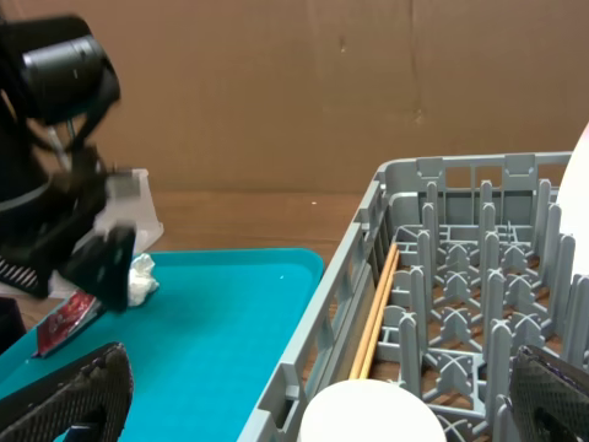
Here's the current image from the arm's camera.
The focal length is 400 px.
(1) Is it the case that the surface at (302, 252) lies farther from the camera than the surface at (173, 419)? Reply YES or NO.
Solution: YES.
(2) distance the surface at (484, 343) and the surface at (302, 252)
No need to be exact. Spell it out.
Solution: Twenty-four centimetres.
(3) Quick one: depth of the surface at (479, 25)? No need to be exact. Spell it out.
Solution: Forty-eight centimetres.
(4) Say which is more distant from the camera: the surface at (302, 238) or the surface at (474, 178).
Solution: The surface at (302, 238).
(5) For the surface at (484, 343) and the surface at (193, 26), whose distance to the camera is larger?
Solution: The surface at (193, 26).
